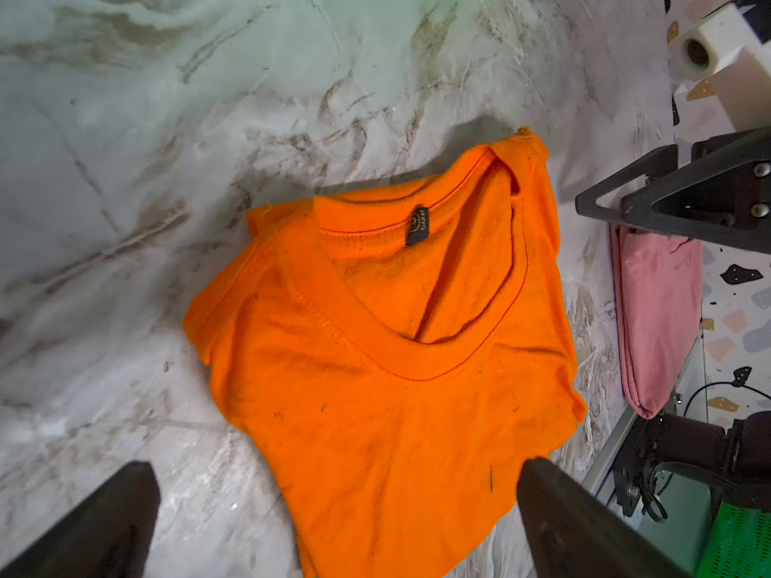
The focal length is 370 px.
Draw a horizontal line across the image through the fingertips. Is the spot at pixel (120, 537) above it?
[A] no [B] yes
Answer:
[A] no
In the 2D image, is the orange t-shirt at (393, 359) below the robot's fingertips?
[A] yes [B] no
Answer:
[B] no
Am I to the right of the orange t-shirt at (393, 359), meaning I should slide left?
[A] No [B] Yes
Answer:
[A] No
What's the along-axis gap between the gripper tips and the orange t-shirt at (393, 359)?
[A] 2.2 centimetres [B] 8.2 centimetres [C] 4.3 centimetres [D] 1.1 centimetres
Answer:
[B] 8.2 centimetres
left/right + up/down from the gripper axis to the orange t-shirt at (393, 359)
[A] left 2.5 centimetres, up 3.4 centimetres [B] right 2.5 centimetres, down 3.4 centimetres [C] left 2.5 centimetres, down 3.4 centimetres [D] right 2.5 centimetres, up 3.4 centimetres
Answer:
[B] right 2.5 centimetres, down 3.4 centimetres
